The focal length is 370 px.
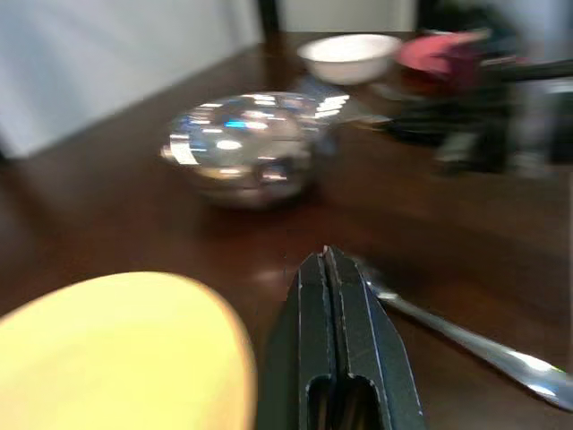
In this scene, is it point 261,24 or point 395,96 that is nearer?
point 395,96

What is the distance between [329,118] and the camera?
13.40 inches

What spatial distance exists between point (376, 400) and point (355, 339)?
12 millimetres

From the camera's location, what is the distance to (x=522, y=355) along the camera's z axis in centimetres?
20.4

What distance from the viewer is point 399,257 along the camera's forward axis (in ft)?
0.899

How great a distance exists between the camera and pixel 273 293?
0.263 metres

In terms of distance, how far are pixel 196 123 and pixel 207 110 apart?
20 millimetres

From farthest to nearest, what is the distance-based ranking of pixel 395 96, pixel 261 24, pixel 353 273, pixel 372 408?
1. pixel 261 24
2. pixel 395 96
3. pixel 353 273
4. pixel 372 408

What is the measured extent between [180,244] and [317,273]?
25.3 centimetres

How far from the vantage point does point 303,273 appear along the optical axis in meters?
0.090

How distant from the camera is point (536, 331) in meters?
0.215

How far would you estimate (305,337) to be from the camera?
7.1 cm

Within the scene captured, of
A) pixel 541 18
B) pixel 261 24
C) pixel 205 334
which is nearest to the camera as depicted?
pixel 541 18

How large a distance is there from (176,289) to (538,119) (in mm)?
241

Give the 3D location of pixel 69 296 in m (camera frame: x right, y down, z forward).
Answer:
(-0.164, 0.062, 0.266)

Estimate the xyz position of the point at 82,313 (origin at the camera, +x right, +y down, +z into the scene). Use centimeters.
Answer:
(-15.0, 7.3, 26.0)

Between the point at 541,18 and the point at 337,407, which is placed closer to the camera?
the point at 337,407

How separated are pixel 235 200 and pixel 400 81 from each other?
375mm

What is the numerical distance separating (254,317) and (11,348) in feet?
0.544

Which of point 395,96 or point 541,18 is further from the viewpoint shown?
point 395,96

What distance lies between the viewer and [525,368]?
0.648 ft

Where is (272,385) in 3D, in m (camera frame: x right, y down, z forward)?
(-0.003, 0.032, 0.066)

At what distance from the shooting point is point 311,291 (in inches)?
3.25
